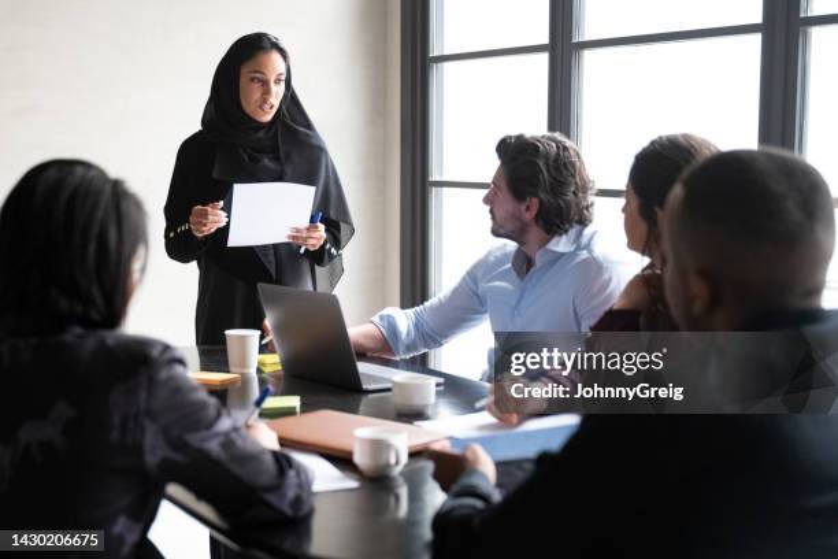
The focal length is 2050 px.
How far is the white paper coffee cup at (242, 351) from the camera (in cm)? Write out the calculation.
Edge pixels: (242, 329), (242, 374)
Actual size ≈ 10.7 cm
Size in the image = 374 - 329 = 45 px
Depth = focal length * actual size / size in the image = 2050 * 10.7 / 45 = 487.4 cm
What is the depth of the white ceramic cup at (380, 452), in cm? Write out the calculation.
Edge pixels: (352, 452), (408, 452)
Actual size ≈ 8.9 cm
Size in the image = 408 - 352 = 56 px
Depth = focal length * actual size / size in the image = 2050 * 8.9 / 56 = 325.8 cm
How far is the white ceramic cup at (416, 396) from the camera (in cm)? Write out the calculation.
Edge pixels: (391, 394), (436, 394)
Actual size ≈ 9.0 cm
Size in the image = 436 - 391 = 45 px
Depth = focal length * actual size / size in the image = 2050 * 9.0 / 45 = 410.0 cm
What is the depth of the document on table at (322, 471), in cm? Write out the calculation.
Edge pixels: (285, 449), (351, 489)
Actual size ≈ 12.2 cm
Size in the image = sqrt((351 - 285)^2 + (489 - 449)^2) = 77 px
Depth = focal length * actual size / size in the image = 2050 * 12.2 / 77 = 324.8 cm
